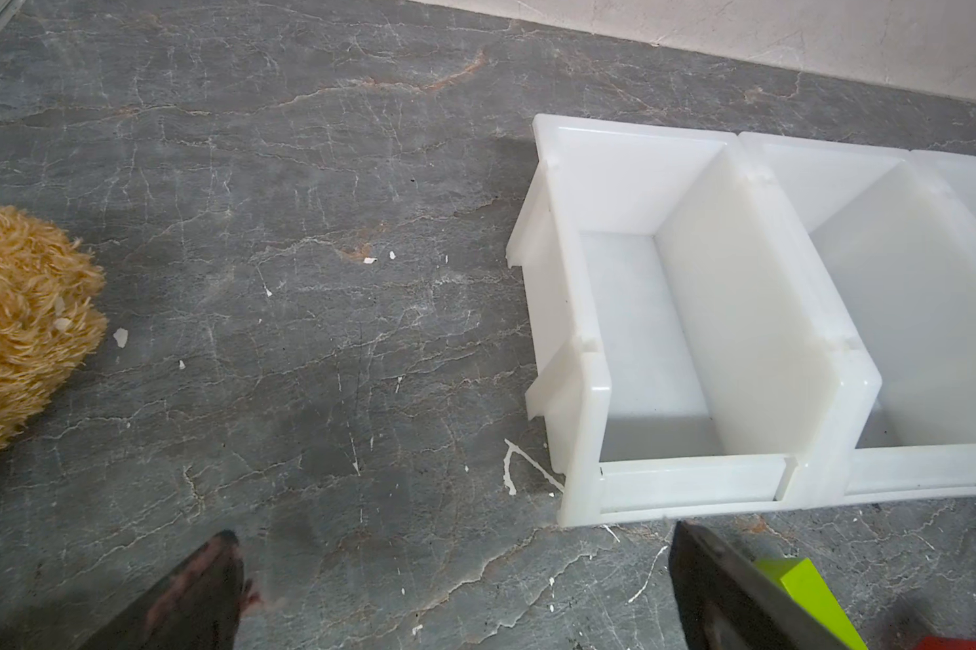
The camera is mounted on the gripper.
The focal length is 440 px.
Query: Starting from the centre of the picture, which direction leads away from the green lego @ (793, 573), right or left?
Result: left
Query: If the gripper must move away from the green lego @ (793, 573), should it shift right or left in this view?
Result: left
